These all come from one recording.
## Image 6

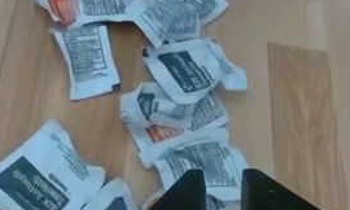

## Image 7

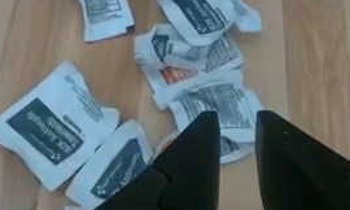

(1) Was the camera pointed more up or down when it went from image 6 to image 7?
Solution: Down
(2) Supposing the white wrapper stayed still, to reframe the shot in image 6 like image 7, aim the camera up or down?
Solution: Down
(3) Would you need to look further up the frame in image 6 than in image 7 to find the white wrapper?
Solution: No
